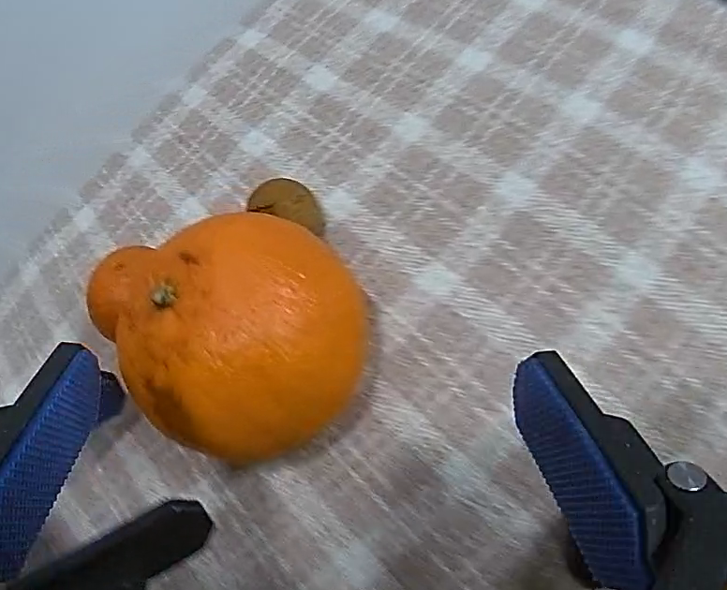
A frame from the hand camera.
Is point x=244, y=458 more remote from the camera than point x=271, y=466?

no

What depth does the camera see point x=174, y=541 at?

The camera is 122 millimetres from point x=174, y=541.

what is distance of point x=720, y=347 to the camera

Roughly 141 millimetres from the viewpoint.

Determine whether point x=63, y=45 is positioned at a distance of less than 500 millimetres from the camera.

yes

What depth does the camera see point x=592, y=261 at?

Looks like 164 millimetres.

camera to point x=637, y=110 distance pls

The camera is 173 millimetres from point x=637, y=110.

